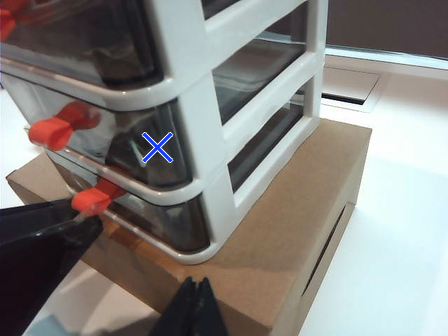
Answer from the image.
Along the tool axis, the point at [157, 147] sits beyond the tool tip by 0.049m.
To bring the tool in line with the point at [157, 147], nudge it left.
